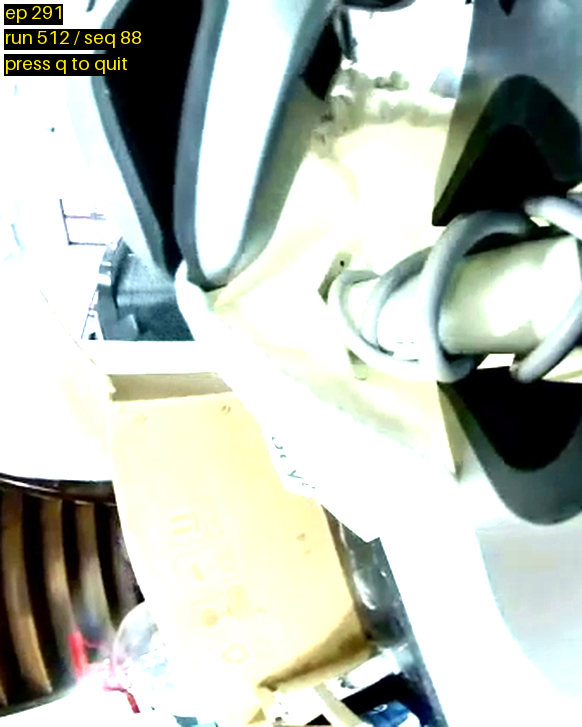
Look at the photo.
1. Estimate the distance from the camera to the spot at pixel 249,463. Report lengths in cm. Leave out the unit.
38.1
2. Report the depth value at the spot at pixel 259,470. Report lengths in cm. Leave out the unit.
38.3
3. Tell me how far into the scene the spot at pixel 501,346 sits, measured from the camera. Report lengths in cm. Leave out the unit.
6.8
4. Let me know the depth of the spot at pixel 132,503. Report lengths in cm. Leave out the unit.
28.5
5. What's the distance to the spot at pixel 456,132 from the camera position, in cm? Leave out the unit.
4.8
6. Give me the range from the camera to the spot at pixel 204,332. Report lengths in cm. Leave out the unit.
7.1
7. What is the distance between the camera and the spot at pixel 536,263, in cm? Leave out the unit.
5.4
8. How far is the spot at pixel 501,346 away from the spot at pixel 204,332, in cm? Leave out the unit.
9.0
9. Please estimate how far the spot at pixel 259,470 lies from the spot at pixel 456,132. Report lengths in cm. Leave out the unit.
41.3
